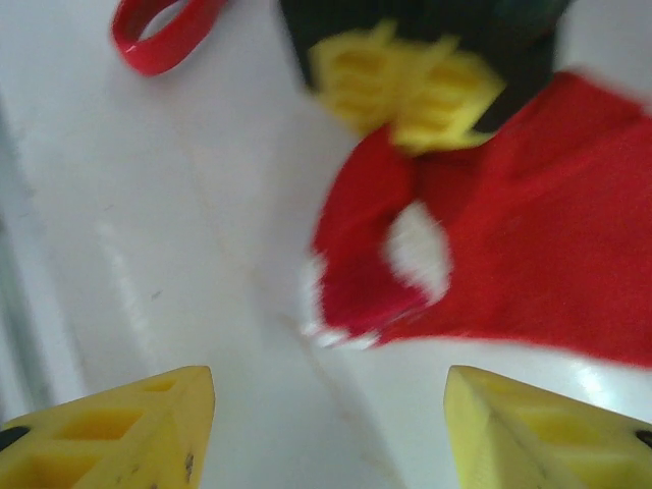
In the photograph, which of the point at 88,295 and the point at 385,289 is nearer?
the point at 385,289

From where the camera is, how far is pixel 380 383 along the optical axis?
12.4 centimetres

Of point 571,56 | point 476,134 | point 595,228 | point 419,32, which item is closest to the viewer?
point 419,32

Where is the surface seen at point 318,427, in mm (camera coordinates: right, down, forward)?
(-2, 56, 121)

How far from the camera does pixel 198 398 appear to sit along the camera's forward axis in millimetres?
83

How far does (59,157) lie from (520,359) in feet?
0.554

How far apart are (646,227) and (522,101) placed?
80 mm

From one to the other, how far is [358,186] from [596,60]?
0.377 feet

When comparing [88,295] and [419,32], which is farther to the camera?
[88,295]

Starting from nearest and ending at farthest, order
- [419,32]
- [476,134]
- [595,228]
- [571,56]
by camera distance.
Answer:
1. [419,32]
2. [476,134]
3. [595,228]
4. [571,56]

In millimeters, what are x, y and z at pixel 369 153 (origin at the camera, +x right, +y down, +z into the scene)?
(13, -26, 116)

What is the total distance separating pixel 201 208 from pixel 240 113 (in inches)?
1.47

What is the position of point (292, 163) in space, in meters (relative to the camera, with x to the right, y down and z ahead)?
(-0.011, -0.028, 0.139)

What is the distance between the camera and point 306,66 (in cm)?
8.8

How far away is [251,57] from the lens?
148 millimetres

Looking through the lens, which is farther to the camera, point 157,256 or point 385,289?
point 157,256

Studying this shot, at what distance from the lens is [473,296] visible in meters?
0.125

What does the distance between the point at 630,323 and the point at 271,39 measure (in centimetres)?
15.5

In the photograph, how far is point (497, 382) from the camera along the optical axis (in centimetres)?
8.1

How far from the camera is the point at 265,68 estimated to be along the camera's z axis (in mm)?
147

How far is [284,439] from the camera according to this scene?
0.395ft

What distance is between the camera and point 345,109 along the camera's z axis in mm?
106

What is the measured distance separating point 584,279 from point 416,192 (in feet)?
0.196
